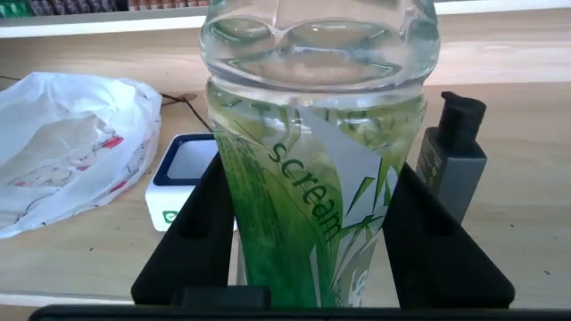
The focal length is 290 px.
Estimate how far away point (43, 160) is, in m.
0.478
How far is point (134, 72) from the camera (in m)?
0.676
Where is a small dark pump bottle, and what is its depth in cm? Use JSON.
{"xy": [453, 152], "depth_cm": 25.0}
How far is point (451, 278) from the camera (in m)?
0.069
